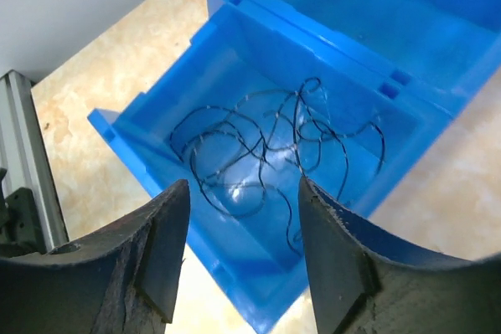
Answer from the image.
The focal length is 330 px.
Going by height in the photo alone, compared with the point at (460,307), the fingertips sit higher.
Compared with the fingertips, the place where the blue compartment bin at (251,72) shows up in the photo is higher.
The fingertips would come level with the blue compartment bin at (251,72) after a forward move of 0.20 m.
